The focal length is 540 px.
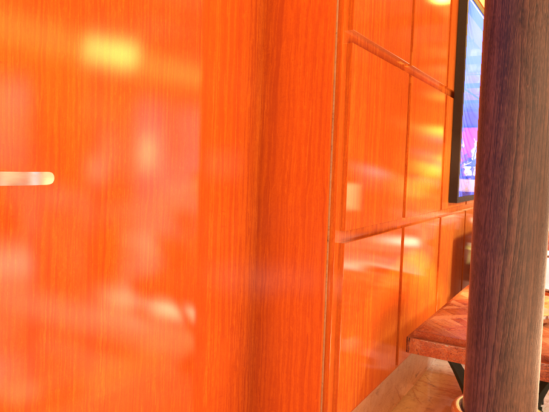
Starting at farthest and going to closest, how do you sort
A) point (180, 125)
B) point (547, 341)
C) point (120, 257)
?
point (547, 341), point (180, 125), point (120, 257)

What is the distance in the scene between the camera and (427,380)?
3.47 metres

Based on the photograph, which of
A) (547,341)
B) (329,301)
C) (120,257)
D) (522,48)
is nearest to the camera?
(522,48)

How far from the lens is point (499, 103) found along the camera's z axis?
215 millimetres

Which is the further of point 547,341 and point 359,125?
point 547,341

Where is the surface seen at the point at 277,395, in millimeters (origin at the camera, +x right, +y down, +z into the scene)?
(14, 796, 2275)

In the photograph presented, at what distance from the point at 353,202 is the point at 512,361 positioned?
2.02 m

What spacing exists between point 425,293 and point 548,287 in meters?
1.83

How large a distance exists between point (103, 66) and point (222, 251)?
0.85 m

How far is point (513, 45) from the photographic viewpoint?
210 mm

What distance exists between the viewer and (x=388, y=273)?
2.68m

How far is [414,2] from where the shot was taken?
2767 millimetres

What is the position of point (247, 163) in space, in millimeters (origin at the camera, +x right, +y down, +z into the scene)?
(-110, -174, 2193)

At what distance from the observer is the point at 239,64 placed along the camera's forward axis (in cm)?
210

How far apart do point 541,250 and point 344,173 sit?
6.40 ft

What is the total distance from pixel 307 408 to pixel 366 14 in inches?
64.3

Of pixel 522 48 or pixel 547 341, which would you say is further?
pixel 547 341

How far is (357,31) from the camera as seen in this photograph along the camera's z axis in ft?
7.03

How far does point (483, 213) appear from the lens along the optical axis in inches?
8.8

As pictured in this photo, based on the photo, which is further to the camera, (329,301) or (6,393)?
(329,301)

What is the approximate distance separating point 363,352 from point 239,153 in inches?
41.9

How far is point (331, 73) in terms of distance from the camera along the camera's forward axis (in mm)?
2078

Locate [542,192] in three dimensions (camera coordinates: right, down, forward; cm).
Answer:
(11, -1, 21)
